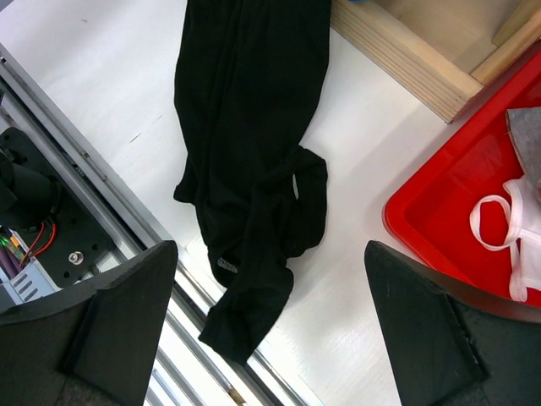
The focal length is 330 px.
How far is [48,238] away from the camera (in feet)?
1.147

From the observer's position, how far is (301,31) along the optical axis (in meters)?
0.334

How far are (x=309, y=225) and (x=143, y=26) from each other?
1.061 ft

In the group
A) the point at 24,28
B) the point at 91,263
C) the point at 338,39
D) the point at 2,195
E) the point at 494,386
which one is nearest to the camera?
the point at 494,386

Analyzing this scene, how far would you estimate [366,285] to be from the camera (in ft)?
1.027

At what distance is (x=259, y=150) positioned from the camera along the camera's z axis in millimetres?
326

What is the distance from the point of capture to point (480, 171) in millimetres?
318

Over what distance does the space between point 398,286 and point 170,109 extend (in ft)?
1.116

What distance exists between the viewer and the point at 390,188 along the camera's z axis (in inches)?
13.01

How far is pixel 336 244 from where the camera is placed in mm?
324

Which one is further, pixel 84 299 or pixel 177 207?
pixel 177 207

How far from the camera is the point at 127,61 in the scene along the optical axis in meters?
0.399

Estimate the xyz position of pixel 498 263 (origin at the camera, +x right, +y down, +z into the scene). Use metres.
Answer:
(0.203, 0.051, 0.297)

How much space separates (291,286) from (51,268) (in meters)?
0.257

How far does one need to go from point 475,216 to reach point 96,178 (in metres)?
0.399

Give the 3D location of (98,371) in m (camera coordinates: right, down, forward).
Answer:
(-0.045, 0.042, 0.083)

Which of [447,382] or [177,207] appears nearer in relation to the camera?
[447,382]

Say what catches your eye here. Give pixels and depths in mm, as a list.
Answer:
- small tag [225,264]: 272 mm
